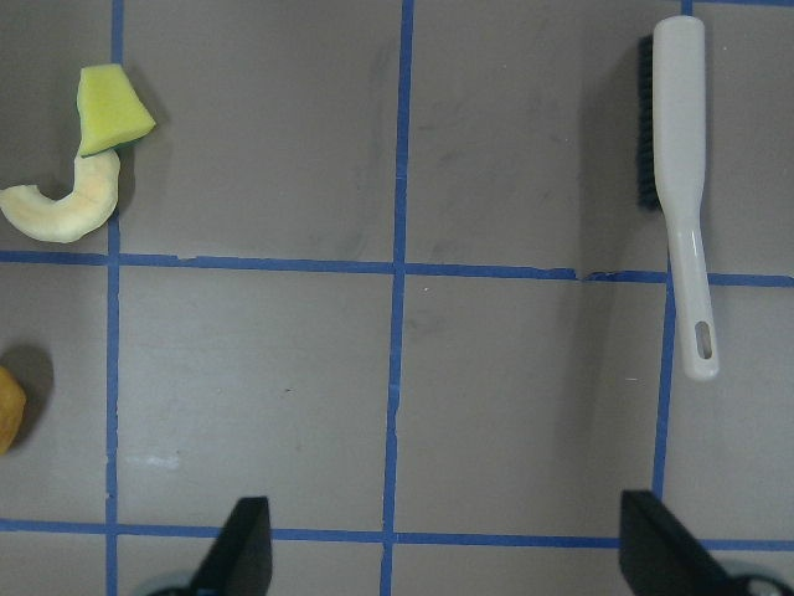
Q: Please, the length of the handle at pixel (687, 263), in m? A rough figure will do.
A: About 0.12 metres, I think.
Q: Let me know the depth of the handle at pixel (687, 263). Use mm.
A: It's about 446 millimetres away.
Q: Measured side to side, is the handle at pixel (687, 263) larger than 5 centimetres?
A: No.
